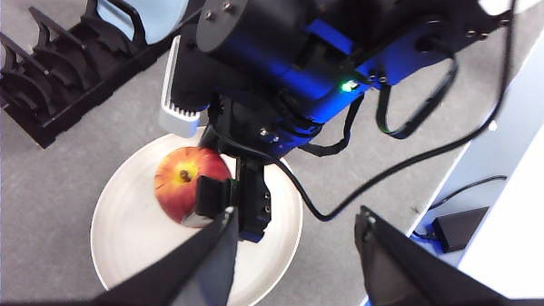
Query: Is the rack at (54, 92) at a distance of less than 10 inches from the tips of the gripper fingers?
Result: no
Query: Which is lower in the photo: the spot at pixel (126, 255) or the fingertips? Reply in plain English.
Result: In the photo, the spot at pixel (126, 255) appears lower than the fingertips.
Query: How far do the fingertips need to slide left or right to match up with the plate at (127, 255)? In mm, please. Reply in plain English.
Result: Taken left-right from the claw, the plate at (127, 255) is located 161 millimetres left.
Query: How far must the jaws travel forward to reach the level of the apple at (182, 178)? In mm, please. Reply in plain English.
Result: Along where the gripper points, the separation between its tips and the apple at (182, 178) is 208 millimetres.
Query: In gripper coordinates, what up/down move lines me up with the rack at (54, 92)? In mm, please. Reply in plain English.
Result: The gripper's vertical error to the rack at (54, 92), expressed in its own frame, is 45 millimetres down.
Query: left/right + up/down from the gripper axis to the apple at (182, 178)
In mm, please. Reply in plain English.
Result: The alignment correction needed for the apple at (182, 178) in the gripper's own frame is 100 millimetres left and 87 millimetres down.
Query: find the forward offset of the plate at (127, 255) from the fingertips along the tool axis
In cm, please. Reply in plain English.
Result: Looking down the gripper's axis, the fingertips are behind the plate at (127, 255) by 21.4 centimetres.
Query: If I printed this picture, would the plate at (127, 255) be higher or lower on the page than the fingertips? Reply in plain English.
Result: The plate at (127, 255) is lower in the picture.
